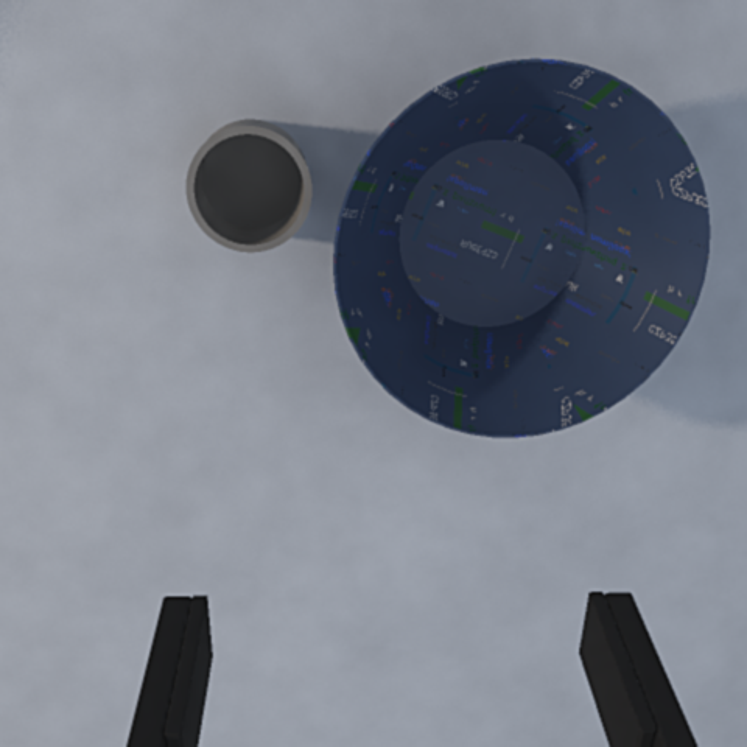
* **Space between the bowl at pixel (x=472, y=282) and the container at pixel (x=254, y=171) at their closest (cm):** 1.9 cm
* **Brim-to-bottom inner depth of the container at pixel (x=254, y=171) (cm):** 4.2 cm
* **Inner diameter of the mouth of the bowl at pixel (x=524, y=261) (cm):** 16.6 cm
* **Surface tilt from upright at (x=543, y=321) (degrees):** 31 deg
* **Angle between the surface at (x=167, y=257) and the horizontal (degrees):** 0 deg
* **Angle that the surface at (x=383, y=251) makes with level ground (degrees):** 59 deg
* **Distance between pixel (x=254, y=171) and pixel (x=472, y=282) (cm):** 12.3 cm
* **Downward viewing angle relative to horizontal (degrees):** 70 deg
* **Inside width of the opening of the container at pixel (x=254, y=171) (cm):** 4.8 cm
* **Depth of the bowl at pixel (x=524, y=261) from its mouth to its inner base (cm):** 6.1 cm
